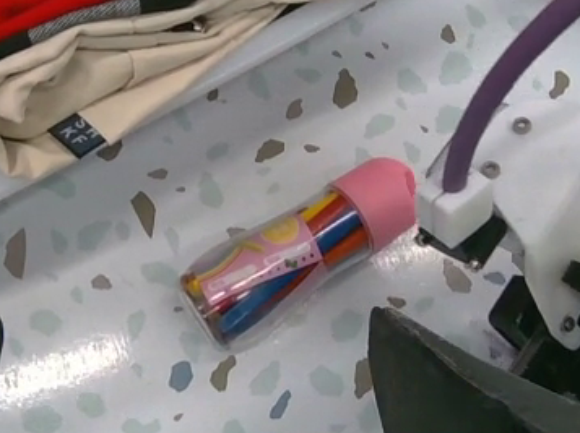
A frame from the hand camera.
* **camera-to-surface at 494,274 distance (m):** 0.359
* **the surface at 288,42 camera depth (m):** 0.266
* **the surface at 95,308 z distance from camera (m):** 0.331
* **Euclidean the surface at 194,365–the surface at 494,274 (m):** 0.170
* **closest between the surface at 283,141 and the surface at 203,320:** surface at 203,320
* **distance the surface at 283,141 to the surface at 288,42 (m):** 0.104
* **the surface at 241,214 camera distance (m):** 0.352
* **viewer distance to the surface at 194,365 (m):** 0.329
